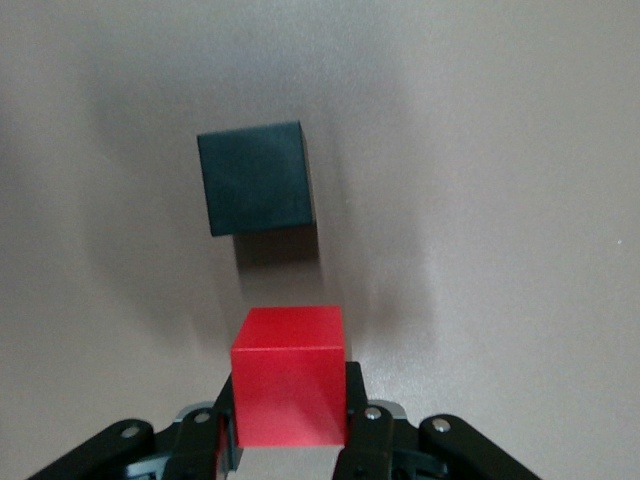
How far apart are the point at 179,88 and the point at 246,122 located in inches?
1.21

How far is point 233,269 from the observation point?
6.43 inches

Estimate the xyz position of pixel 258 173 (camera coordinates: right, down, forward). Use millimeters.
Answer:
(-20, -22, 123)

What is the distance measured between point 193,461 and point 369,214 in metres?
0.11

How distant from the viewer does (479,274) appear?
0.530 ft

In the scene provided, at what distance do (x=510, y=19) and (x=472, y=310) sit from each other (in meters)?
0.12

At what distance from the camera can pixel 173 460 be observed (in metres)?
0.09

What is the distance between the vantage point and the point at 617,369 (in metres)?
0.16

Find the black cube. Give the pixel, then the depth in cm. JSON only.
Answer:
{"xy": [255, 179], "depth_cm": 12.3}

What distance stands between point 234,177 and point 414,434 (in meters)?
0.10

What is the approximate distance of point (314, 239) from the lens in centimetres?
16.2

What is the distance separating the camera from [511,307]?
0.16m

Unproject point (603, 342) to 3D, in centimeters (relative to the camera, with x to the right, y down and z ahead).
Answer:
(11.9, 4.3, 16.3)

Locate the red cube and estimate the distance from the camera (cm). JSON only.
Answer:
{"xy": [290, 386], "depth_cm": 12.4}

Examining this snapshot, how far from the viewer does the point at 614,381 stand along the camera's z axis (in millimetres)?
164

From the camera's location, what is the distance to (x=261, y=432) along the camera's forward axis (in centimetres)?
12.5
